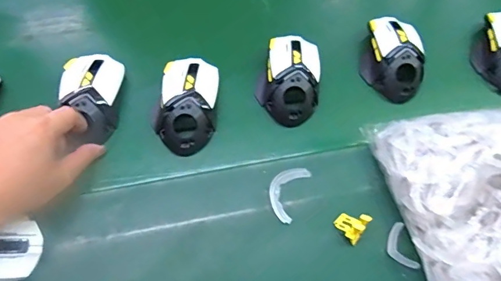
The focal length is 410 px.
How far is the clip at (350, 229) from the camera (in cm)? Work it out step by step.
Edge pixels: (370, 216), (351, 245)
True size ≈ 3.5 cm
Apparent size = √((370 − 351)² + (245 − 216)²) = 35 px
Depth = focal length × true size ÷ apparent size = 410 × 3.5 ÷ 35 = 41.0 cm
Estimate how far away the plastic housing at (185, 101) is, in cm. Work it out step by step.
Edge pixels: (192, 57), (182, 156)
True size ≈ 11.4 cm
Apparent size = √((192 − 182)² + (156 − 57)²) = 100 px
Depth = focal length × true size ÷ apparent size = 410 × 11.4 ÷ 100 = 46.7 cm
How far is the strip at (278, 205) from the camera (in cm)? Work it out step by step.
Edge pixels: (305, 168), (281, 222)
True size ≈ 6.4 cm
Apparent size = √((305 − 281)² + (222 − 168)²) = 59 px
Depth = focal length × true size ÷ apparent size = 410 × 6.4 ÷ 59 = 44.5 cm
